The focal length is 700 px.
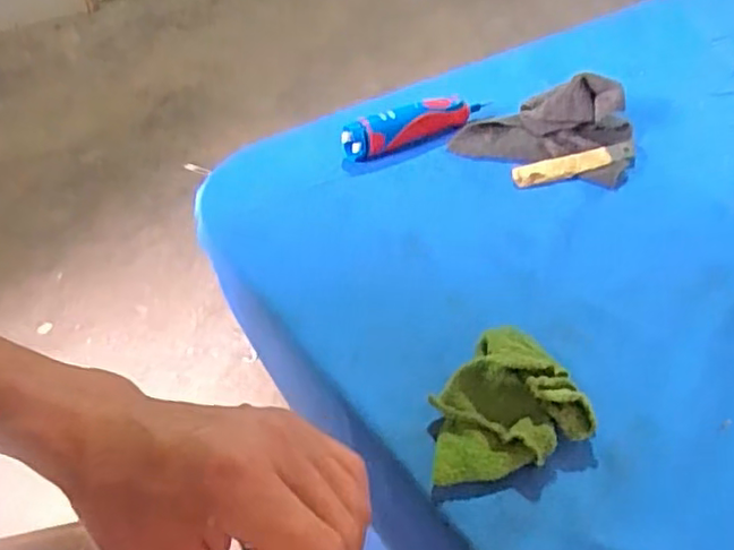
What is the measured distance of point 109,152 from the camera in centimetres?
175.3

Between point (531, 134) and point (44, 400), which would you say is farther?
point (531, 134)

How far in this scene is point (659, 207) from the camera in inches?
22.61

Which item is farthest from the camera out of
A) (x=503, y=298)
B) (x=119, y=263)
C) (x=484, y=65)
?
(x=119, y=263)

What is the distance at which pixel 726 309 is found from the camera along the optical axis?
0.497 metres

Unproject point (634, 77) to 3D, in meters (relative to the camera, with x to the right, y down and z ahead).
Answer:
(0.280, -0.206, 0.735)

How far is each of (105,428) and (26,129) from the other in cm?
177.3

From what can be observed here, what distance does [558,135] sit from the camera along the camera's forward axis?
641 millimetres

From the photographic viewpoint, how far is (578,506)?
0.396m

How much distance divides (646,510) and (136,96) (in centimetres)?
170.2

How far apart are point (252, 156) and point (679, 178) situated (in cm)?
37.3

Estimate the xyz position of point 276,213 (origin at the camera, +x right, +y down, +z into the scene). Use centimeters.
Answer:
(-7.6, -5.2, 59.2)

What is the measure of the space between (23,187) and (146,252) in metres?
0.448

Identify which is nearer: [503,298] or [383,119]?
[503,298]

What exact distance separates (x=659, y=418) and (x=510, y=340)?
0.109 m

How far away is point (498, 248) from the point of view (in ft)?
1.776

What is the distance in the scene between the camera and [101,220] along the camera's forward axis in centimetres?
157.2

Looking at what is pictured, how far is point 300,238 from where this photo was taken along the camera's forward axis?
1.870 feet

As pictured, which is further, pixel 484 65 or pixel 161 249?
pixel 161 249

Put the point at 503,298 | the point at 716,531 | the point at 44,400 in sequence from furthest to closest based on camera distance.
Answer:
the point at 503,298 > the point at 716,531 > the point at 44,400

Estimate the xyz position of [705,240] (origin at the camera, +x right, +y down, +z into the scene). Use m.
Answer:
(0.262, -0.027, 0.545)

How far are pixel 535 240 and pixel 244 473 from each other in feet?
1.188

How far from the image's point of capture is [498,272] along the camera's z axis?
0.522 metres
